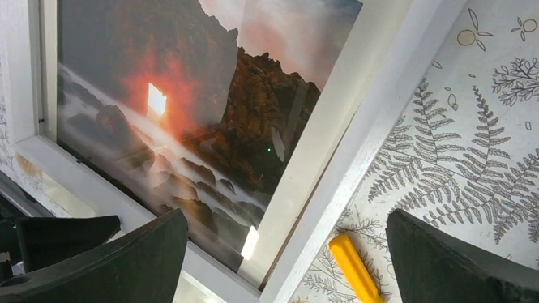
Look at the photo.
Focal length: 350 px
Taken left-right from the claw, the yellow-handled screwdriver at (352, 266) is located 4.7 centimetres right.
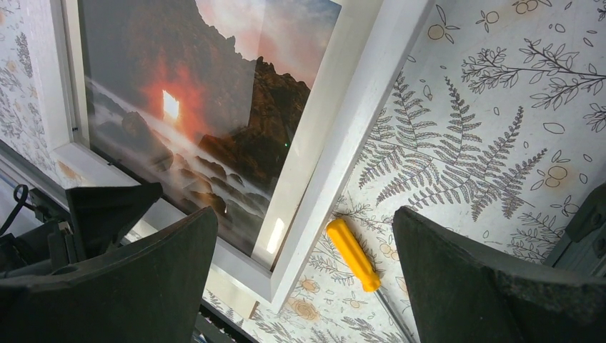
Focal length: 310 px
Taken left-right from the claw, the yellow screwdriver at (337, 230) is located 2.6 centimetres right.
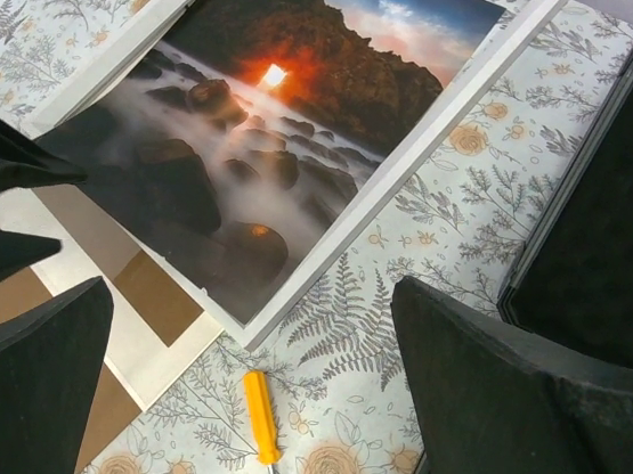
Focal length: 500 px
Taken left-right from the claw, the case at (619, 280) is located 22.4 centimetres right.
